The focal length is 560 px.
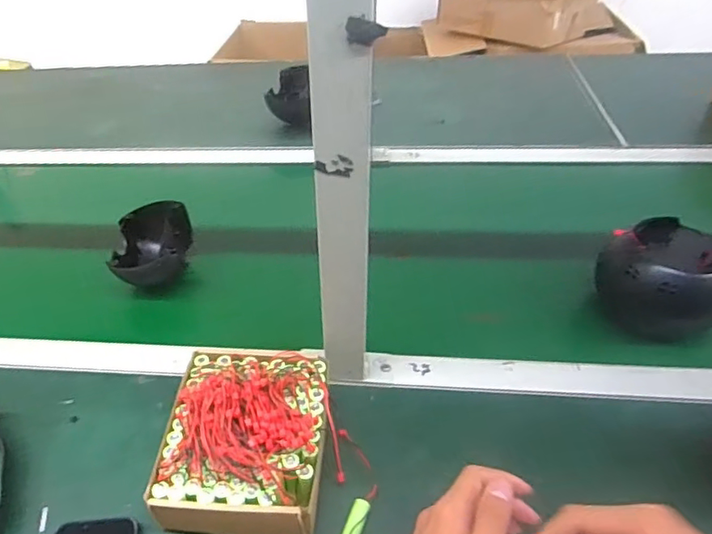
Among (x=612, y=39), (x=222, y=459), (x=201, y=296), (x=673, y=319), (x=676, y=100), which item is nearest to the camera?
(x=222, y=459)

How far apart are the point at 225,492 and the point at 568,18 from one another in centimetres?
185.9

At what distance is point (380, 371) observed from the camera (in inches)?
22.83

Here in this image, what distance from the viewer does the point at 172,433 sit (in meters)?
0.46

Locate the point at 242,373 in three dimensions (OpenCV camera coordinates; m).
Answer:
(-0.107, 0.099, 0.503)

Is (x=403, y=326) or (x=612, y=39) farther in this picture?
(x=612, y=39)

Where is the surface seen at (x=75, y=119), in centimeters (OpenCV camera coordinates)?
(-75.0, -39.1, 144.0)

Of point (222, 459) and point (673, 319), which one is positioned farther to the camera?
point (673, 319)

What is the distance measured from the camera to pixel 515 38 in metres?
1.94

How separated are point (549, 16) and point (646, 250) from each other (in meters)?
1.44

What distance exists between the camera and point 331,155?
1.341 feet

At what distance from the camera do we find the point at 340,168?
0.41 m

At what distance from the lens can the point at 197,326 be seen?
2.387 ft

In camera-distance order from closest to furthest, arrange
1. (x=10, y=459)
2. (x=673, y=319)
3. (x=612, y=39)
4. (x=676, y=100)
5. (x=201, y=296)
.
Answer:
(x=10, y=459), (x=673, y=319), (x=201, y=296), (x=676, y=100), (x=612, y=39)

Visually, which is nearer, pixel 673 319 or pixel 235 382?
pixel 235 382

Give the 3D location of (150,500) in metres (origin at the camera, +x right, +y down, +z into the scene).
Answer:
(-0.166, 0.187, 0.418)

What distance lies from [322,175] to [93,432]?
34.5 centimetres

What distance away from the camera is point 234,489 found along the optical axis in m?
0.42

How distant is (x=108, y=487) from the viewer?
48.2 cm

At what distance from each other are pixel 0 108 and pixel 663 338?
1.49m

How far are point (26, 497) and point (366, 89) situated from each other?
0.45 metres

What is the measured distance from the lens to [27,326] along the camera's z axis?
117.3cm

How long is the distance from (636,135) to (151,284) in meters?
1.02
